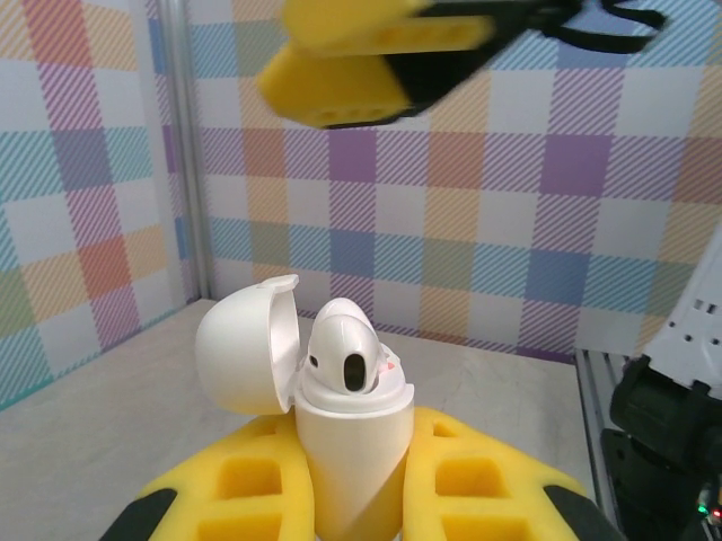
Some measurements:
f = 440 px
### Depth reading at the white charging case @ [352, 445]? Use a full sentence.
Measured from the camera, the white charging case @ [352, 445] is 67 millimeters away.

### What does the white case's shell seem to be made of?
Smooth white plastic

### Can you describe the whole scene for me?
Yellow and black gripper fingers hold a small white case with its rounded lid open and white earbud-like pieces inside. Another yellow and black gripper hovers overhead, above a pale grey surface. Behind it all are panels with a colourful checked pattern, and part of a white and black device shows on the right.

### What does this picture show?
It shows a small open white case gripped by yellow fingers while another yellow gripper hangs above it, in front of a colourful plaid backdrop.

